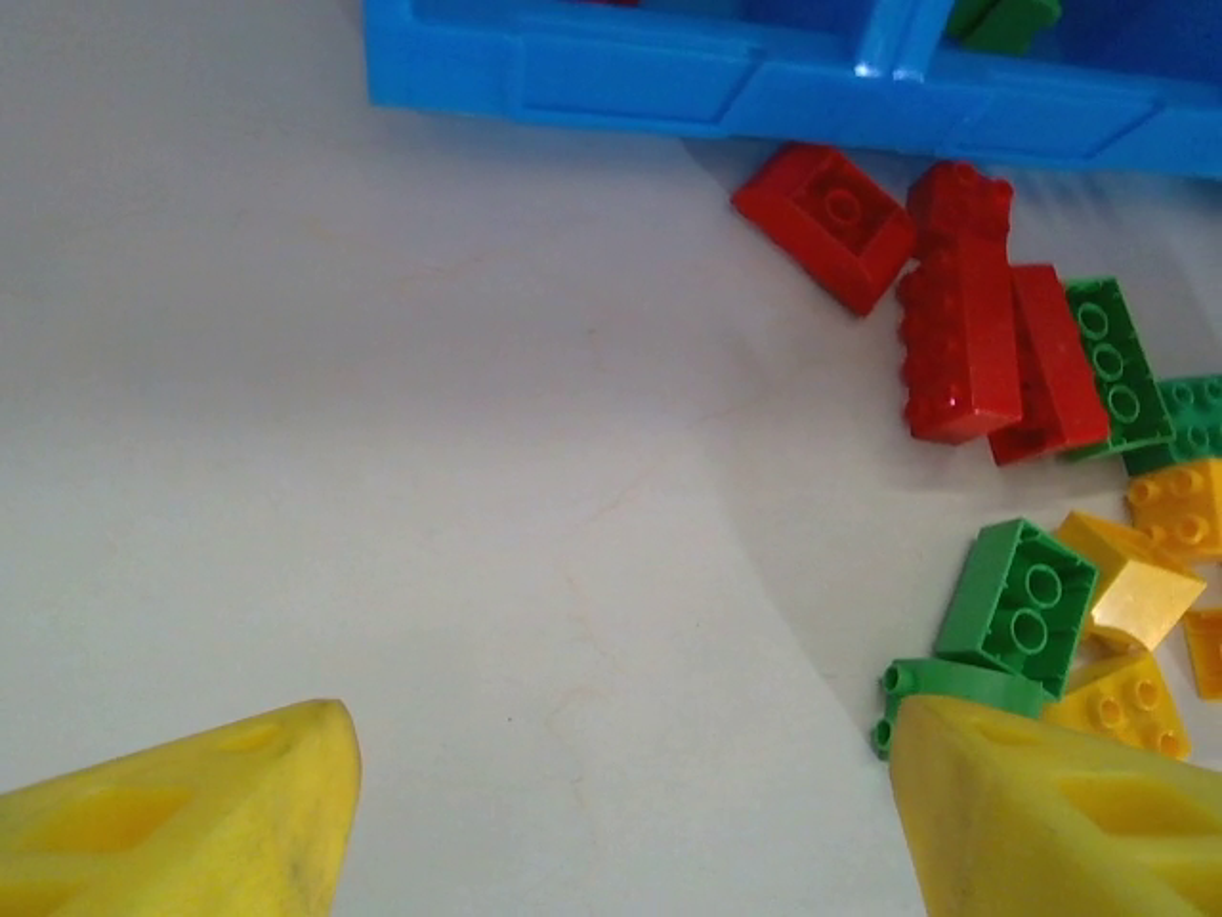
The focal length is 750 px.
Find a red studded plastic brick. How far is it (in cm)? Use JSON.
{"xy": [957, 329], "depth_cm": 24.3}
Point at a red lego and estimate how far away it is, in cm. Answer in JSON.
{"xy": [812, 201], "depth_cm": 25.4}
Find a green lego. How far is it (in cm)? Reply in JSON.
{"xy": [1016, 616], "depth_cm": 22.7}
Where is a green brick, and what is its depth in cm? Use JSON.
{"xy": [1020, 696], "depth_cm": 21.0}
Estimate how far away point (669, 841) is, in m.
0.206
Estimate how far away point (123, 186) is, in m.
0.216
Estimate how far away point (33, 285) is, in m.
0.202
